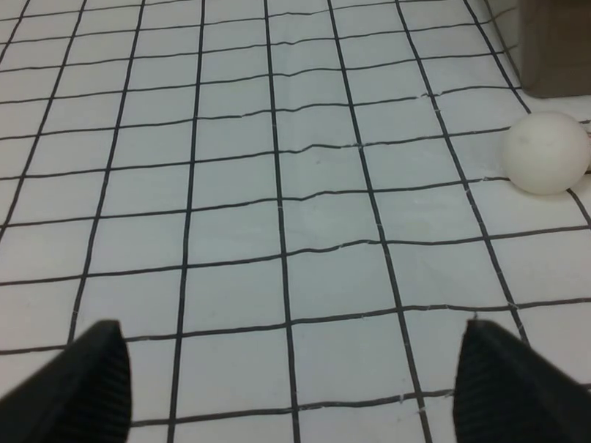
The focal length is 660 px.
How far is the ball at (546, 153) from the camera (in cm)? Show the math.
Real size ≈ 3.9 cm
Edge pixels: (546, 112), (546, 194)
Size in pixels = 194 − 112 = 82 px
Depth = focal length × real size ÷ size in pixels = 660 × 3.9 ÷ 82 = 31.4 cm
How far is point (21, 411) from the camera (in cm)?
8.4
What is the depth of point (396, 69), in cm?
42.0
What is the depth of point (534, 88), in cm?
37.7
